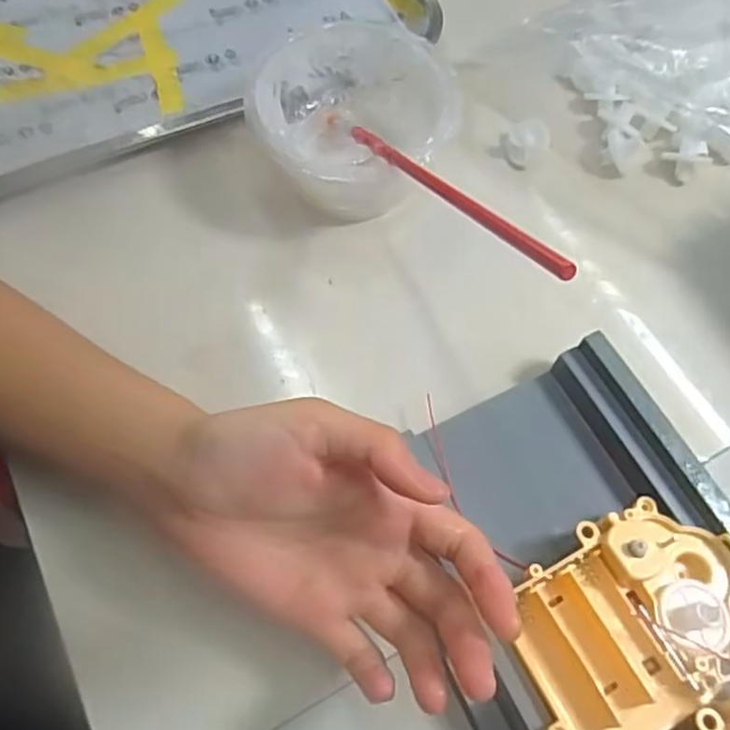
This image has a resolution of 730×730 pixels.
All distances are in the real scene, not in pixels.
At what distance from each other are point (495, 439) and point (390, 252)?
0.389 ft

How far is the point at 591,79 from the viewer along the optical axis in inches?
16.13

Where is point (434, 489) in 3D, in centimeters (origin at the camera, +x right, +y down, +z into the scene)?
(2.3, 4.1, 23.5)

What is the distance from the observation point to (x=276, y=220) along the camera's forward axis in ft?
1.30

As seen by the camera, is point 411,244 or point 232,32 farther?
point 232,32

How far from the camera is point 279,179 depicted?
1.299 ft

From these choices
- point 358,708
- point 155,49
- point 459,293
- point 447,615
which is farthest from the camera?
point 155,49

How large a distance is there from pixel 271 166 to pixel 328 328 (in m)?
0.11

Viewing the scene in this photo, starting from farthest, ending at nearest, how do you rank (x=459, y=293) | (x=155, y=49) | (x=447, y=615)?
(x=155, y=49) > (x=459, y=293) > (x=447, y=615)

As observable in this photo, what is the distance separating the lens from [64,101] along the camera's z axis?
1.391 ft

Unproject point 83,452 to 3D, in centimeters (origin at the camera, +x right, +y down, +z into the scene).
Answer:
(-11.7, 3.5, 28.4)

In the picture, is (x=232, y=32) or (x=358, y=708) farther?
(x=232, y=32)

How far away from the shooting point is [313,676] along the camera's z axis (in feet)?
0.99

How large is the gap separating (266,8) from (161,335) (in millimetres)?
254

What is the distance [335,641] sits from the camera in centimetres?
27.0

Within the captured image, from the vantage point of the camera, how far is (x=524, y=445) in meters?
0.35

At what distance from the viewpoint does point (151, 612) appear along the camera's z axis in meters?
0.31

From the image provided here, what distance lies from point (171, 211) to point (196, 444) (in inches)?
7.44

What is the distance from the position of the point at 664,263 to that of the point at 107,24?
15.66 inches

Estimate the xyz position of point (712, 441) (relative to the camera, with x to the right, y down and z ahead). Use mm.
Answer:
(175, 37, 348)

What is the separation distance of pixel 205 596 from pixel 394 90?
295 millimetres

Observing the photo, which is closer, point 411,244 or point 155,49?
point 411,244

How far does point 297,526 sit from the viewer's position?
0.27m
